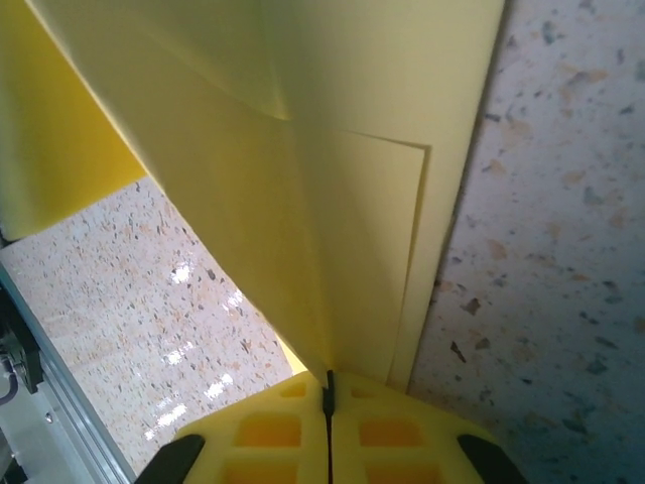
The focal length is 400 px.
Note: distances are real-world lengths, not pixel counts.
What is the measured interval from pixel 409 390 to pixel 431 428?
2.0 centimetres

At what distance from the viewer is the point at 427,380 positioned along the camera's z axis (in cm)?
8.0

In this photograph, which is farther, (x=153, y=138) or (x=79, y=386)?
(x=79, y=386)

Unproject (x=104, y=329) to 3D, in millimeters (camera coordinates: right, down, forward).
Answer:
(-115, 44, 205)

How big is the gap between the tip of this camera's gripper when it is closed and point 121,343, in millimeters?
143

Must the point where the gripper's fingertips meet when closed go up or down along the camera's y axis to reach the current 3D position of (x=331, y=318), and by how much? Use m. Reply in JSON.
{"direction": "up", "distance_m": 0.019}

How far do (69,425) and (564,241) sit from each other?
0.391 metres

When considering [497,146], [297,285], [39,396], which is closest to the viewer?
[497,146]

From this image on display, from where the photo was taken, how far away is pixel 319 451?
5.8 cm

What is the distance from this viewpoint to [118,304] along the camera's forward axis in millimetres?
182

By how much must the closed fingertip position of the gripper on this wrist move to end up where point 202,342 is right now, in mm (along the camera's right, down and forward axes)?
(-44, -1, 45)

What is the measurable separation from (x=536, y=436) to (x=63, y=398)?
1.179 ft

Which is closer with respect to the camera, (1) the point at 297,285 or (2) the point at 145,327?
(1) the point at 297,285

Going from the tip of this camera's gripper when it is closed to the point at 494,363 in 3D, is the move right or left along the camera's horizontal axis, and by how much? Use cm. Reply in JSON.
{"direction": "right", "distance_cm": 2.9}

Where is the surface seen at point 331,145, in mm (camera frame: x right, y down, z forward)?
(1, -19, 75)

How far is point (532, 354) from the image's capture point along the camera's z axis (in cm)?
6.5

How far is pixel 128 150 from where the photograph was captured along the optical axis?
0.061m

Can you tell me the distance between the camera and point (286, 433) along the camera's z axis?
7.1 cm

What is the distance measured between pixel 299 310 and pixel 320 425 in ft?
0.091

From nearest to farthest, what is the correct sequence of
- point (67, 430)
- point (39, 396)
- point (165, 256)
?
1. point (165, 256)
2. point (67, 430)
3. point (39, 396)

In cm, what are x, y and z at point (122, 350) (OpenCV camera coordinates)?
(-10.0, 5.2, 19.5)

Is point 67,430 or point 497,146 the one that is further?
point 67,430

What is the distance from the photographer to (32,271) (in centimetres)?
27.4

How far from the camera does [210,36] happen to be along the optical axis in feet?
0.228

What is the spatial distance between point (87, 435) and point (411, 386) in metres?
0.308

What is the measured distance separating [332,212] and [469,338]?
0.035 meters

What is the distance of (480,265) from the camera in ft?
0.219
